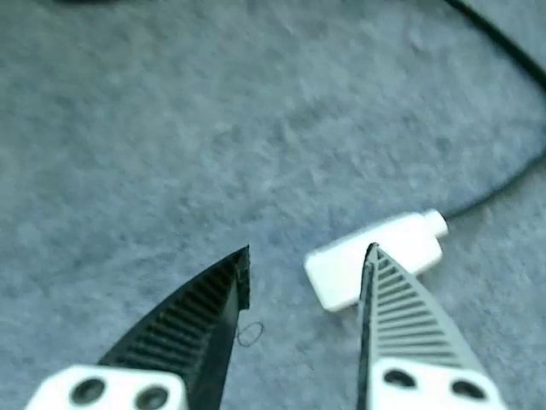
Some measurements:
<question>Distance of the surface at (266, 168) from the lens? No need to be exact.</question>
<answer>177 millimeters</answer>
<question>How far apart are the connector at pixel (345, 268) and the surface at (450, 178) in real space, point to point? No need to be exact.</question>
<answer>58 millimeters</answer>
<question>Estimate how far from the lens the connector at pixel (345, 268) is. No need to be exact.</question>
<answer>158 millimeters</answer>
<question>What's the distance from my viewpoint to the surface at (304, 126)? No need to be exact.</question>
<answer>174 millimeters</answer>
<question>Could you estimate how far the surface at (450, 178) is from the camera? No need to be exact.</question>
<answer>160 millimeters</answer>
